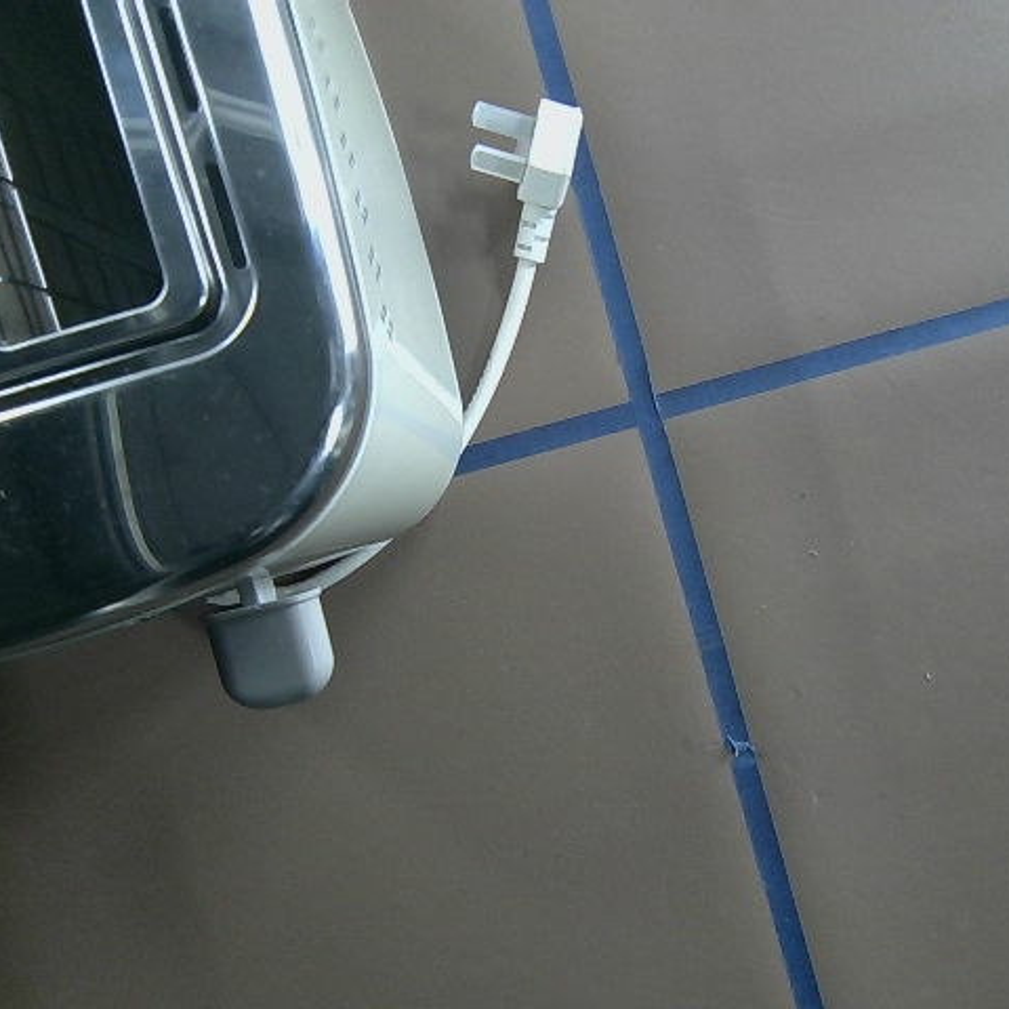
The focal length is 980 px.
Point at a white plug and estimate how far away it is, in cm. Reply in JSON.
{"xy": [547, 137], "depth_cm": 33.2}
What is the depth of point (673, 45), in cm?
36.3
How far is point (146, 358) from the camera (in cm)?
18.3
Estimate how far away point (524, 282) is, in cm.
35.6
